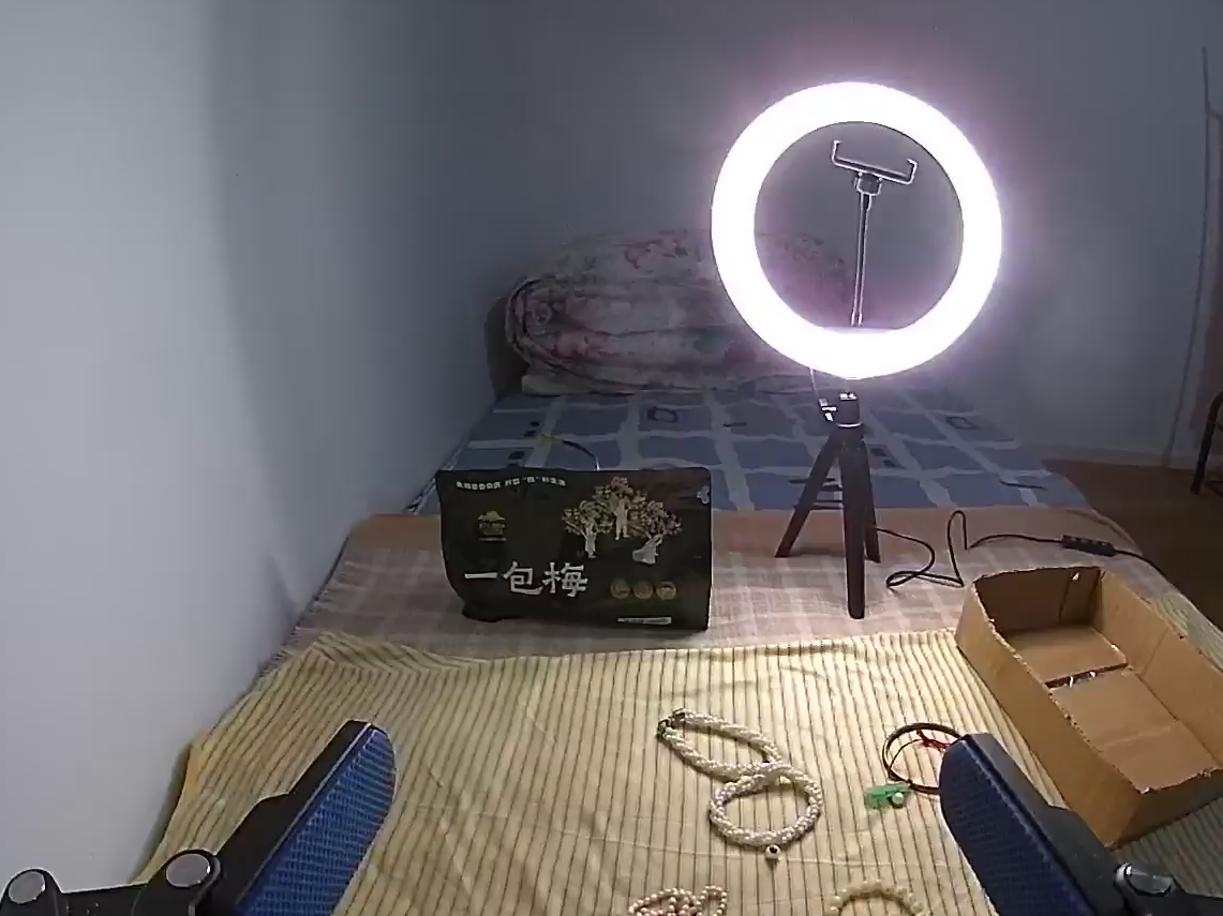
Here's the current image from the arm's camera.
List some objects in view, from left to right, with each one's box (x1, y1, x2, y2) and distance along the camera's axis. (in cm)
- black snack bag: [436, 467, 711, 630], 56.0 cm
- white pearl necklace: [657, 709, 823, 861], 42.1 cm
- ring light: [712, 82, 1001, 380], 54.5 cm

